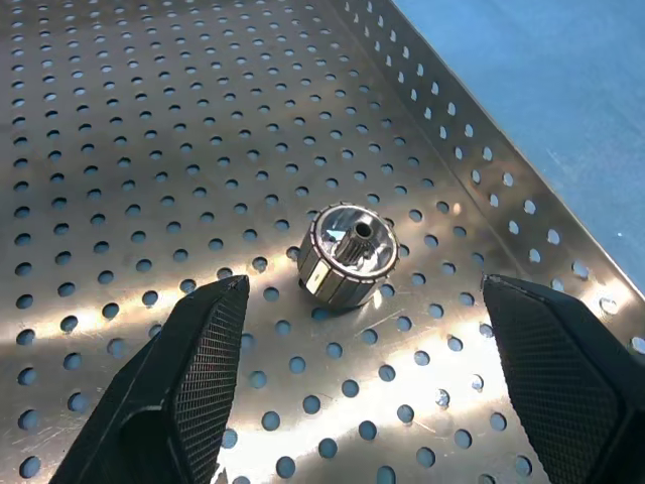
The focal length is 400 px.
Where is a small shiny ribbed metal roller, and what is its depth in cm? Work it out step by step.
Location: (348, 256)
Edge pixels: (312, 294), (378, 215)
Size in pixels = √((378 − 312)² + (294 − 215)²) = 103 px
Real size ≈ 4.3 cm
Depth = focal length × real size / size in pixels = 400 × 4.3 / 103 = 16.7 cm
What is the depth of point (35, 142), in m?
0.215
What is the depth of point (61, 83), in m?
0.243
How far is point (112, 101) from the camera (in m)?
0.239
